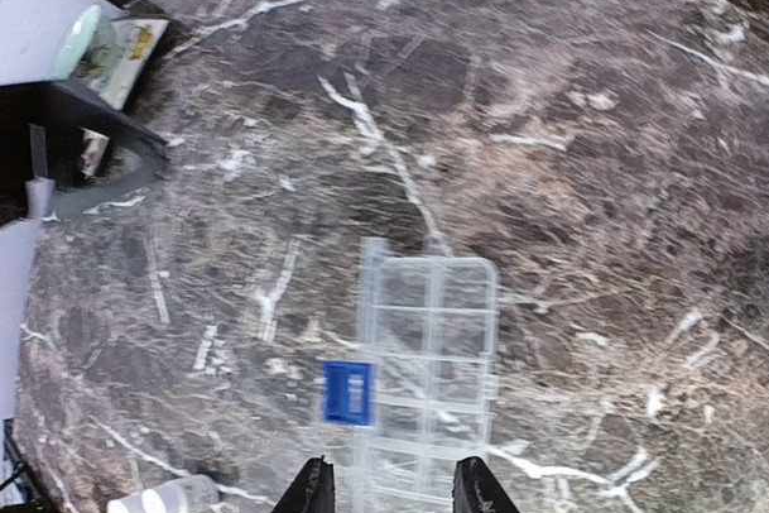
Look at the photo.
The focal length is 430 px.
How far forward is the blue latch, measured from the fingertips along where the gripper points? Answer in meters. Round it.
0.06
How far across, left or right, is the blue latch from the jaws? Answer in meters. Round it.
left by 0.02
